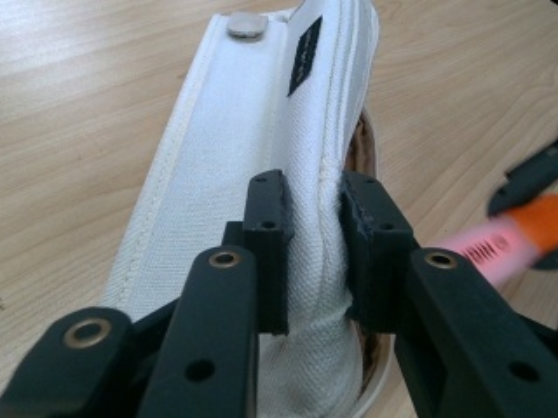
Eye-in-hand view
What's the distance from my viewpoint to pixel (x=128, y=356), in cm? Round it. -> 6 centimeters.
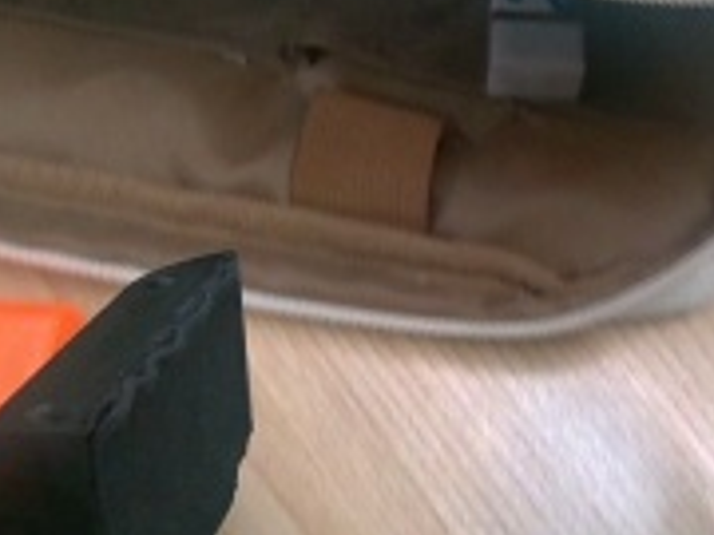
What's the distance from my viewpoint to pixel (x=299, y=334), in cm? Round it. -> 16 centimeters.
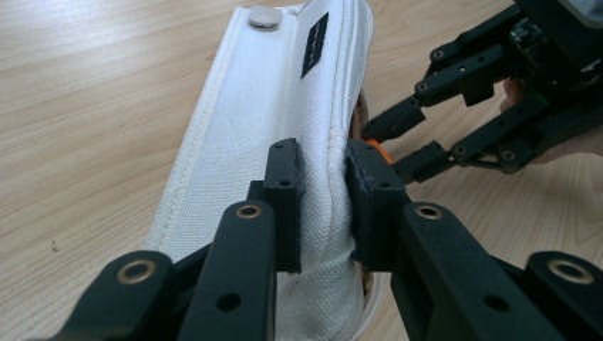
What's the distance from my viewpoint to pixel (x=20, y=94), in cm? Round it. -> 18 centimeters.
